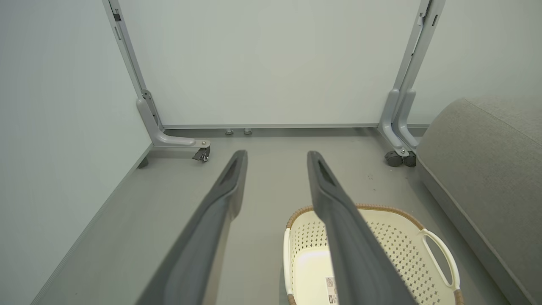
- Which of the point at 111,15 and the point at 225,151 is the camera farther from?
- The point at 225,151 is farther.
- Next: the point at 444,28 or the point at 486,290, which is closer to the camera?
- The point at 486,290 is nearer.
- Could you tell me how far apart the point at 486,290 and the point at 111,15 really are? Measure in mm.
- About 1180 mm, straight-line.
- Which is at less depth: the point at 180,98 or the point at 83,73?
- The closer one is the point at 83,73.
